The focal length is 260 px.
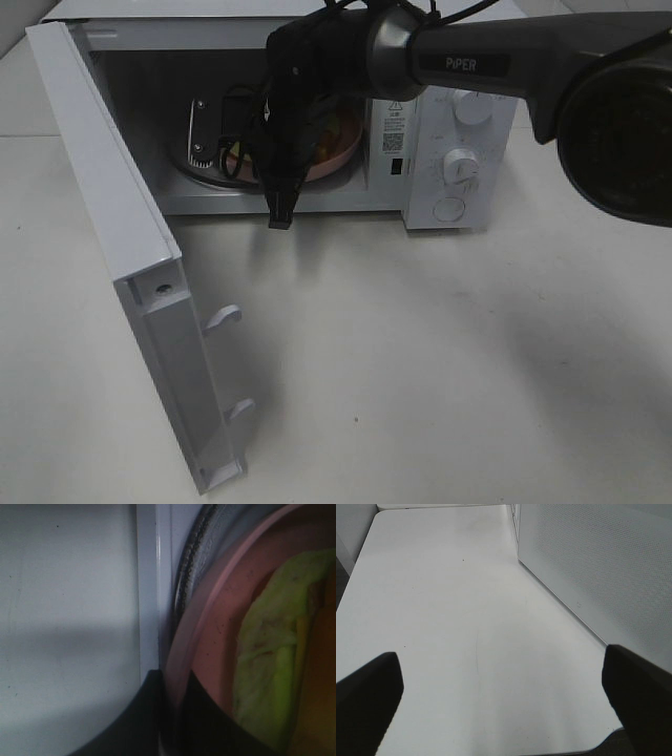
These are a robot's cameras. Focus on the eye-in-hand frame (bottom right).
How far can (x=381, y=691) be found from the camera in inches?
4.08

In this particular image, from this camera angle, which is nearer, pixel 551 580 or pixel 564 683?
pixel 564 683

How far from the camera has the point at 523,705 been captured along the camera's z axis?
35.7cm

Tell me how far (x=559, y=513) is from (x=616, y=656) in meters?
0.315

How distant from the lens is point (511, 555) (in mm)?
564

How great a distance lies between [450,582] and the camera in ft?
1.690

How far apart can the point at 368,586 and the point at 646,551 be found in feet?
1.567

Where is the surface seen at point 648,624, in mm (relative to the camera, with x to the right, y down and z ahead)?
(177, 7, 319)

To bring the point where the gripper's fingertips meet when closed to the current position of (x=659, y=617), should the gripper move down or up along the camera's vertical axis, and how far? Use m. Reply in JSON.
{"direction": "up", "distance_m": 0.033}

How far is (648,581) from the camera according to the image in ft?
0.965

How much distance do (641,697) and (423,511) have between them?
71.3cm

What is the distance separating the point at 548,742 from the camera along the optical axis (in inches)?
12.93

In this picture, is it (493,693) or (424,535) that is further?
(424,535)

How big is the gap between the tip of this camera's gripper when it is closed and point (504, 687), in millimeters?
263

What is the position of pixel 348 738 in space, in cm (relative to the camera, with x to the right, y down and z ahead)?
(-4.9, 3.8, 8.2)

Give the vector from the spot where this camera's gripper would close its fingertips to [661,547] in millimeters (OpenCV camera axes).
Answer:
(161, -104, 145)

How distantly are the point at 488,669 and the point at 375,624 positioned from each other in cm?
21.7

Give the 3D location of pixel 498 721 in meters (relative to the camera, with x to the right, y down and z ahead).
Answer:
(-0.006, 0.136, 0.345)

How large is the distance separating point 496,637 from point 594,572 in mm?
182

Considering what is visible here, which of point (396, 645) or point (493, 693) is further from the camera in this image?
point (396, 645)

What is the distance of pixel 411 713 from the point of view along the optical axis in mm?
354

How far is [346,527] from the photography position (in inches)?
22.64

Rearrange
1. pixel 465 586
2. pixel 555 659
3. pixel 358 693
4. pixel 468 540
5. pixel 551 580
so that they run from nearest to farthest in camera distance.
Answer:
pixel 358 693 → pixel 555 659 → pixel 551 580 → pixel 465 586 → pixel 468 540

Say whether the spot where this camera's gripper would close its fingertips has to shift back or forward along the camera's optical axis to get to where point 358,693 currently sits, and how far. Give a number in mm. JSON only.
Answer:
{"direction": "back", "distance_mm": 32}

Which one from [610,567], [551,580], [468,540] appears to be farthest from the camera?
[468,540]

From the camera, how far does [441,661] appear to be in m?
0.403

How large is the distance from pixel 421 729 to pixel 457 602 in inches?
8.90
